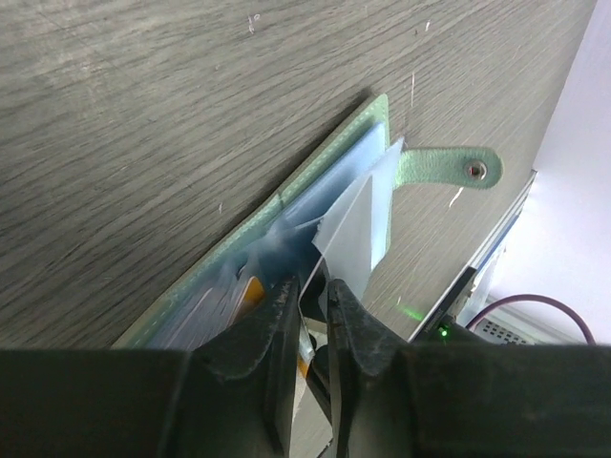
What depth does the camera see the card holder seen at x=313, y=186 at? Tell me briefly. Approximately 14.1 cm.
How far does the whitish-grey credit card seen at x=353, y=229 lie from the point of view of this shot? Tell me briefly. Somewhere near 15.2 cm.
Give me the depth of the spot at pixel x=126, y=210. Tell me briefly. The spot at pixel x=126, y=210 sits about 9.3 cm away.
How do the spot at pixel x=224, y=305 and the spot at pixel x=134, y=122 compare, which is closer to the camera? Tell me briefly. Closer: the spot at pixel x=134, y=122
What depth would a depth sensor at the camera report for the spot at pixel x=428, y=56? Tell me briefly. Its depth is about 17.2 cm.
